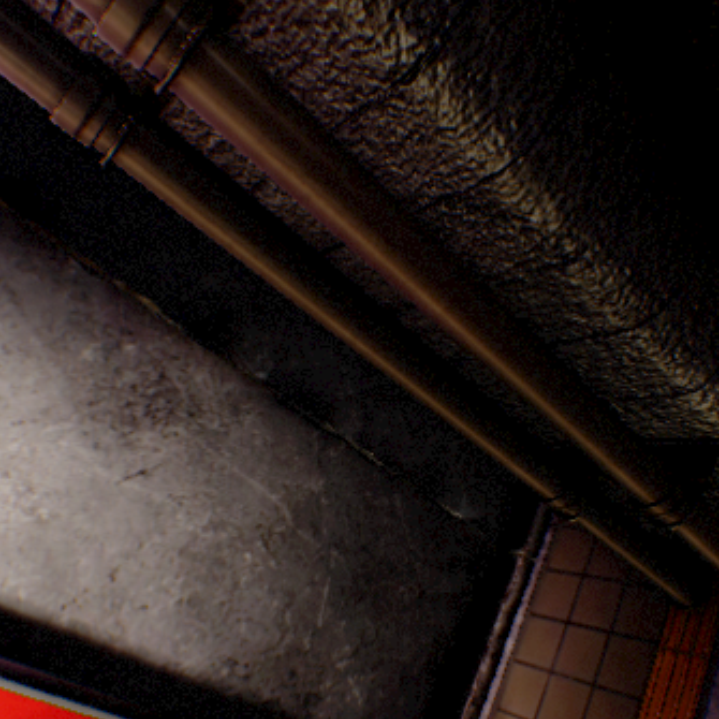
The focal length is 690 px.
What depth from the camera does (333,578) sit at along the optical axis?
13.4 feet

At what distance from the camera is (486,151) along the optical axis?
6.99 ft

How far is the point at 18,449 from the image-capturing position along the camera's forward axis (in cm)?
327

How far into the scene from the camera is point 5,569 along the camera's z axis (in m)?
3.16

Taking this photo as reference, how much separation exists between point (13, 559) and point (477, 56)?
287 cm

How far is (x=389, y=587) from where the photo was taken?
4306mm

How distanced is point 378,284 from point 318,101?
905 mm

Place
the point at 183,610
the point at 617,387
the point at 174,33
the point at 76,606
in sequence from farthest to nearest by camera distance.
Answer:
the point at 183,610 > the point at 76,606 > the point at 617,387 > the point at 174,33

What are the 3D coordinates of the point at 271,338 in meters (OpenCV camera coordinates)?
(-0.50, -0.09, 4.09)

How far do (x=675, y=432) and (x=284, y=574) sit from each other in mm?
2274

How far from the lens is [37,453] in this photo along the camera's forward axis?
3312mm

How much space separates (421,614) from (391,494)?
86cm

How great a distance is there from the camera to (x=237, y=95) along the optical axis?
74.1 inches

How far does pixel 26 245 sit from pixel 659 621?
13.1 feet

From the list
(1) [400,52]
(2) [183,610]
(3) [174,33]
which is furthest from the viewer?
(2) [183,610]

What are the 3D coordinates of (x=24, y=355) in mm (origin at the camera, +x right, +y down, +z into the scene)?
(-1563, 8, 3347)

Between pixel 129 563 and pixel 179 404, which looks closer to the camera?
pixel 129 563

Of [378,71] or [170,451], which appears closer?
[378,71]

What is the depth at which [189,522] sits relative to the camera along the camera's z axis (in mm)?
3662

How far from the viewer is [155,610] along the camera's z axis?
3.50m

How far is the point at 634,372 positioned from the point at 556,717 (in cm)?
254

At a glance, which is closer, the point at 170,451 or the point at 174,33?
the point at 174,33

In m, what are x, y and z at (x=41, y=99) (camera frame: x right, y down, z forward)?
(-0.93, -0.74, 2.21)
